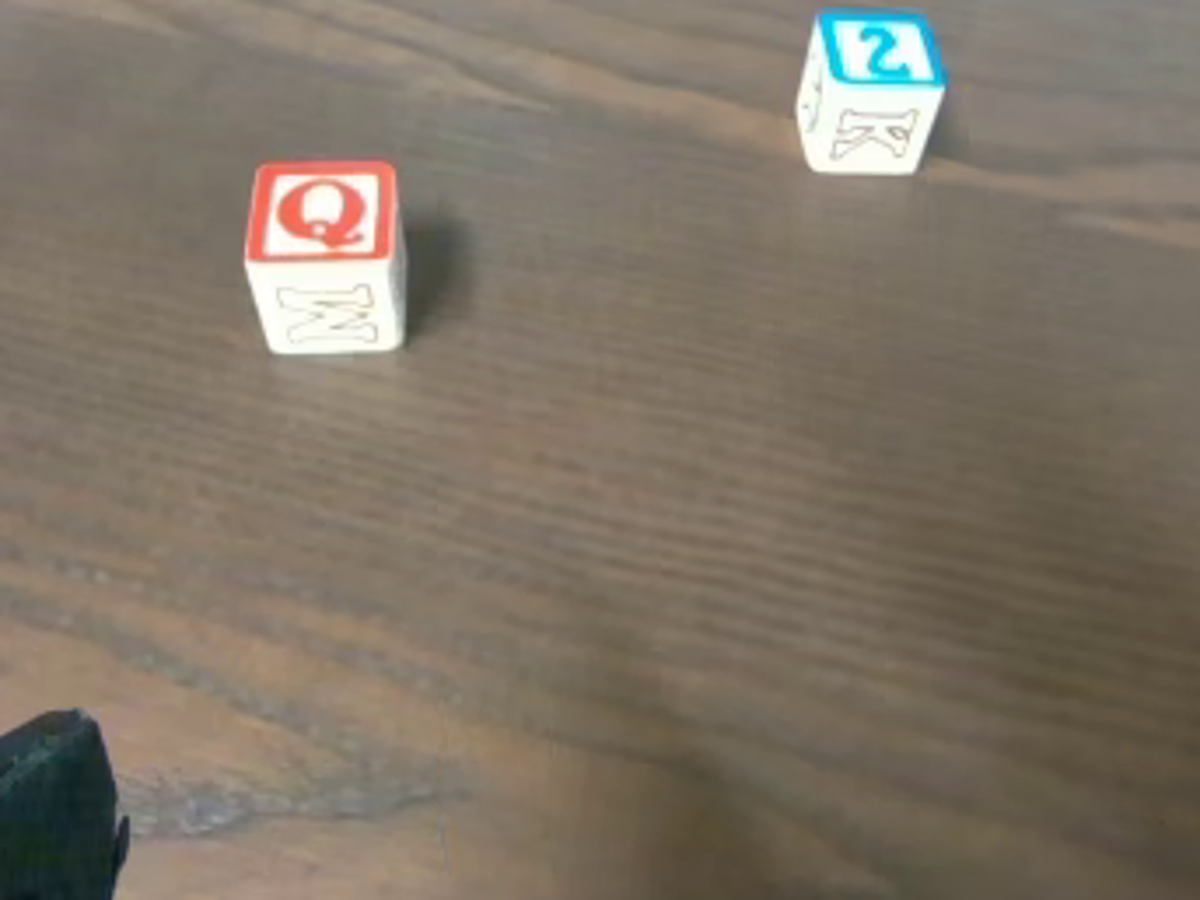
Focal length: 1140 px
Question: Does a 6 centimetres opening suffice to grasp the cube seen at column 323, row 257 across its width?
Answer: yes

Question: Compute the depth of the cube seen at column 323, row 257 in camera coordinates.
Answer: Depth: 23.4 centimetres.

